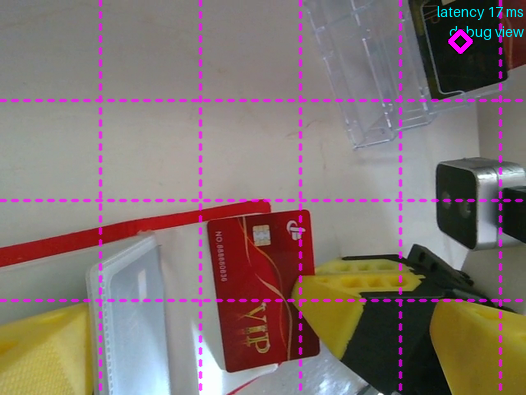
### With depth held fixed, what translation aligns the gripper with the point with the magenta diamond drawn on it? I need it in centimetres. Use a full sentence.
To face the point with the magenta diamond drawn on it head-on, the hand should translate 14.8 cm to the right and 7.3 cm up.

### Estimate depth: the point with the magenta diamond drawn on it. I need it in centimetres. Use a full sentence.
Relative to the camera, the point with the magenta diamond drawn on it sits at a depth of 24.5 cm.

